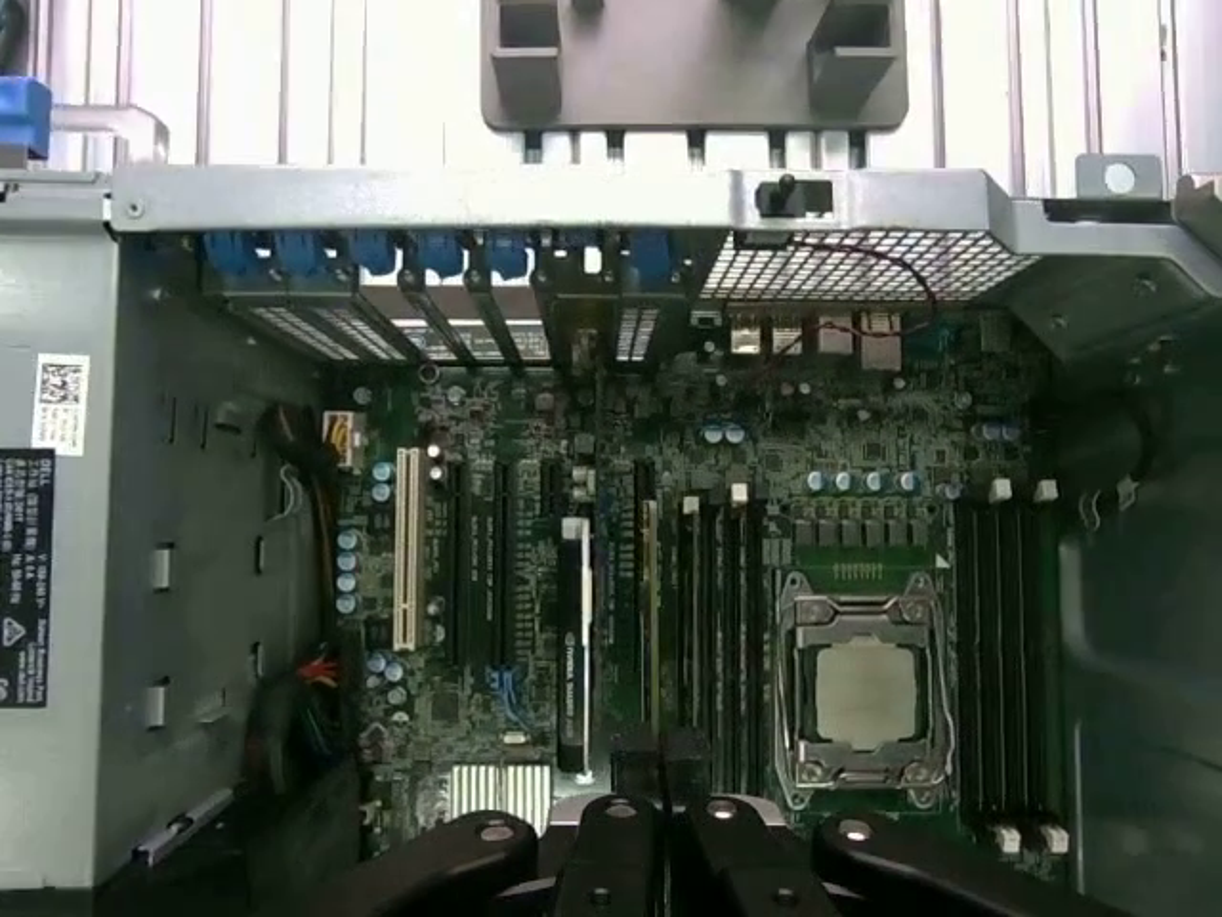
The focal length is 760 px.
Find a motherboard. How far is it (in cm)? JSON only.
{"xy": [766, 545], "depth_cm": 33.6}
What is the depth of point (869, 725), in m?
0.324
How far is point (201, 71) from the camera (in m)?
0.365
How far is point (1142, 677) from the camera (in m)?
0.288
